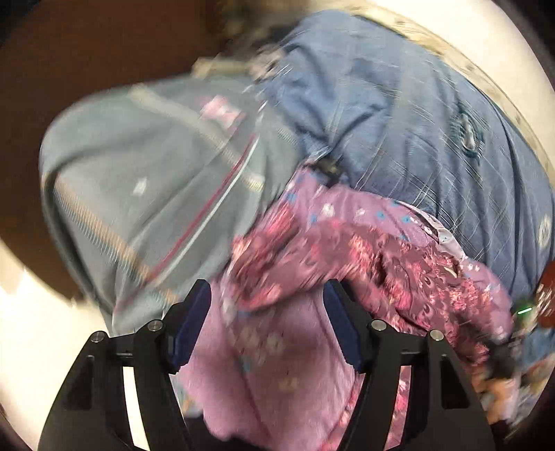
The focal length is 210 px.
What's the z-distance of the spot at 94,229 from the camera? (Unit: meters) Roughly 0.162 meters.
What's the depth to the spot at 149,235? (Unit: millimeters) 193 millimeters, roughly.
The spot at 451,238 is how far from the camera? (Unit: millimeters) Roughly 391 millimeters from the viewpoint.
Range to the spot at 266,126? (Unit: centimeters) 37.9 centimeters.
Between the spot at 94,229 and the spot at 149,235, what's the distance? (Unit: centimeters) I get 6.2 centimeters.
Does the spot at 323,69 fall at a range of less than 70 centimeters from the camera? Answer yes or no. yes
